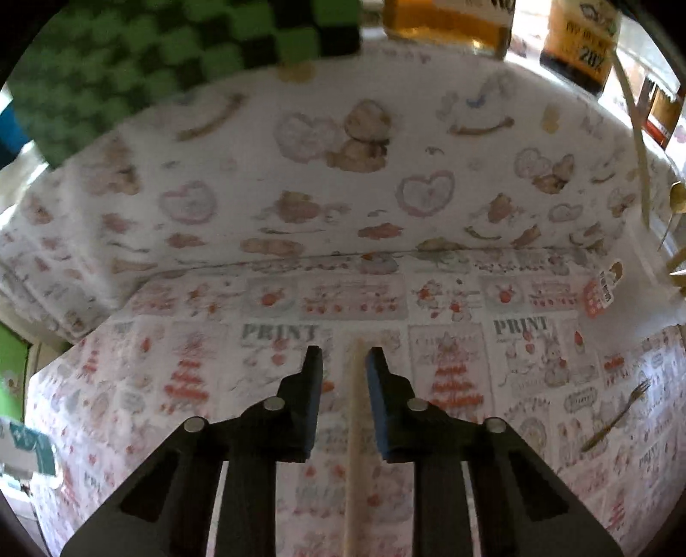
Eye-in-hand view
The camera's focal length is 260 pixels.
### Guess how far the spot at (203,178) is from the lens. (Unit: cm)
around 11.4cm

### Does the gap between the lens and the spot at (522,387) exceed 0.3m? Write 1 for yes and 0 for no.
0

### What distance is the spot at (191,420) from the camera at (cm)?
around 6.8cm

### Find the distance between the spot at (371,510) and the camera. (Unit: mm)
around 108mm

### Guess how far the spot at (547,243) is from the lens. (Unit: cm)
around 18.4cm

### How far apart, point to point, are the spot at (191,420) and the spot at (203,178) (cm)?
around 11.2cm

